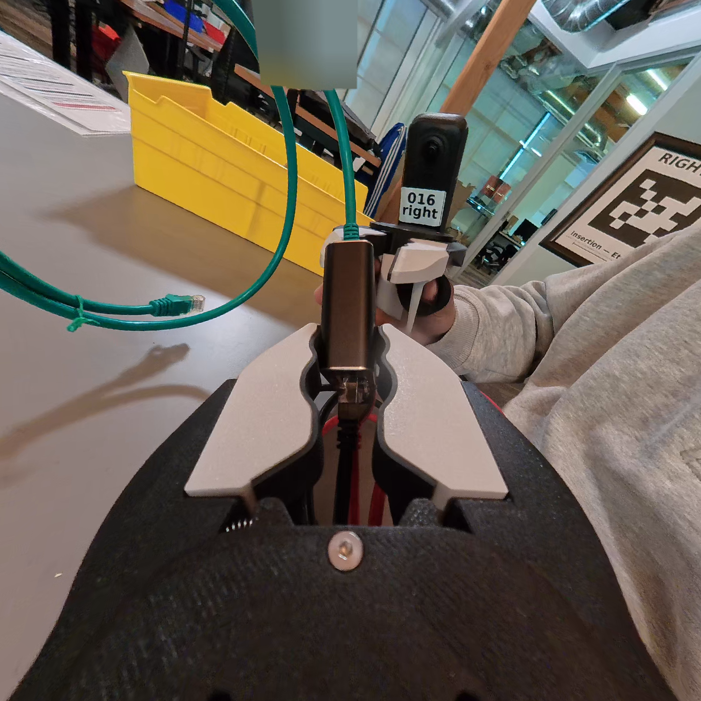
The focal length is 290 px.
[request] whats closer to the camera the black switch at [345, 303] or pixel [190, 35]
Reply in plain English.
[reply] Between the black switch at [345, 303] and pixel [190, 35], the lens is nearest to the black switch at [345, 303].
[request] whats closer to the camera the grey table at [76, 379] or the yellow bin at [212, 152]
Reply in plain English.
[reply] Between the grey table at [76, 379] and the yellow bin at [212, 152], the lens is nearest to the grey table.
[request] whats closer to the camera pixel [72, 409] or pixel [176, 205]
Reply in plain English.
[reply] Between pixel [72, 409] and pixel [176, 205], the lens is nearest to pixel [72, 409].
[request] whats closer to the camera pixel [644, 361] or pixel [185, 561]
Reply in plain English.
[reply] Between pixel [644, 361] and pixel [185, 561], the lens is nearest to pixel [185, 561].
